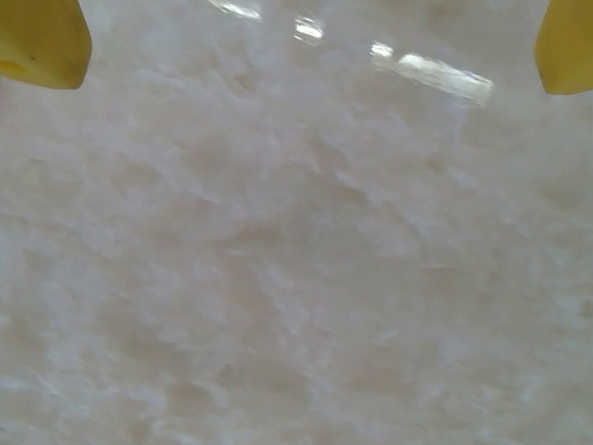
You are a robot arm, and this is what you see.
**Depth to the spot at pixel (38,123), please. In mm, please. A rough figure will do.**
285

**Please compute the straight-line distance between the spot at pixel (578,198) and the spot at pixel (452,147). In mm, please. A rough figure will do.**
86

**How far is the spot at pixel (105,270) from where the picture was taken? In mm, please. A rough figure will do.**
317

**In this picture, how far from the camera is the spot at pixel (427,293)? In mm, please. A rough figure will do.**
300

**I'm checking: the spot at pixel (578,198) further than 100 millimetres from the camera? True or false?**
true

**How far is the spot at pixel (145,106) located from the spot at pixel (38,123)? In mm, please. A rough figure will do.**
70

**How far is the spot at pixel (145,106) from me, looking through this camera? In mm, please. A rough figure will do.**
275

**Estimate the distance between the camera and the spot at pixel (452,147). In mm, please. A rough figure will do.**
266

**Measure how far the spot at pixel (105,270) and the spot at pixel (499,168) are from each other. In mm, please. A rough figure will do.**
268

